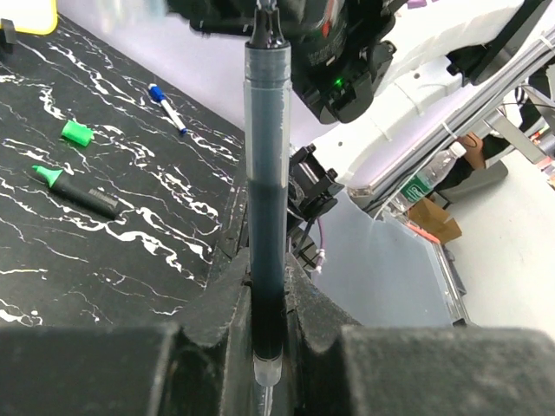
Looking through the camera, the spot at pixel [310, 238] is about 644 mm away.
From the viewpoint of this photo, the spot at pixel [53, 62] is 541 mm away.
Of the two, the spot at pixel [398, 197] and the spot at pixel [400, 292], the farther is the spot at pixel [398, 197].
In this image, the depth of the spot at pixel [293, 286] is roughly 102 mm.
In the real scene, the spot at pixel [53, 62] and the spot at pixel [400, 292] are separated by 708 mm, point to point.
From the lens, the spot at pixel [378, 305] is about 652 mm away.
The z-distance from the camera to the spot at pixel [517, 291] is 2348 mm.
